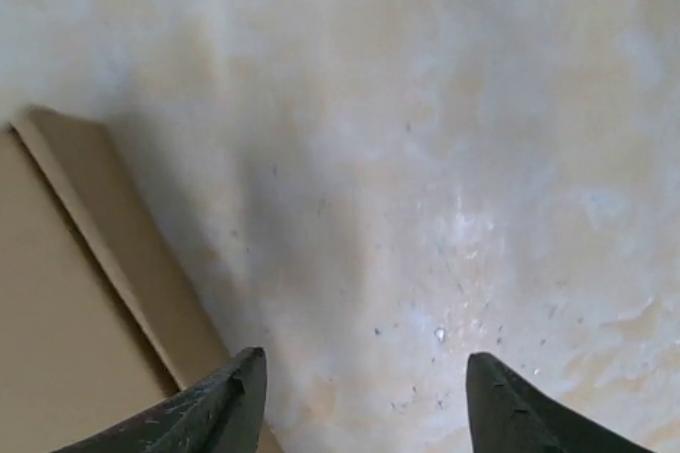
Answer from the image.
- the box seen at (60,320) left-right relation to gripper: Left.
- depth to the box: 16 centimetres.
